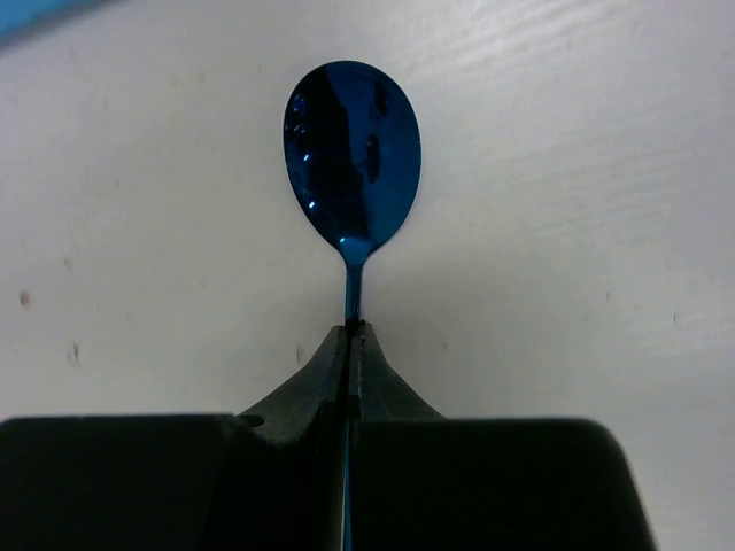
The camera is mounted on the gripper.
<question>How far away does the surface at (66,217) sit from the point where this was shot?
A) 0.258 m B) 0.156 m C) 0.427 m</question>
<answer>B)</answer>
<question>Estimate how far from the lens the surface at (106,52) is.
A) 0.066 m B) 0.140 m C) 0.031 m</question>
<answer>B)</answer>
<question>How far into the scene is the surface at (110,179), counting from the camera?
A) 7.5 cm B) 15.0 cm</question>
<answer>B)</answer>
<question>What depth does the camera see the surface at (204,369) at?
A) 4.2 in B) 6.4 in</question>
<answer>B)</answer>
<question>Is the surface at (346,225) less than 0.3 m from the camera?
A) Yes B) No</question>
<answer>A)</answer>
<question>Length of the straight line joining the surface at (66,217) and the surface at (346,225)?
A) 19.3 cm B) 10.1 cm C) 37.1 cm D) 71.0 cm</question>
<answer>B)</answer>
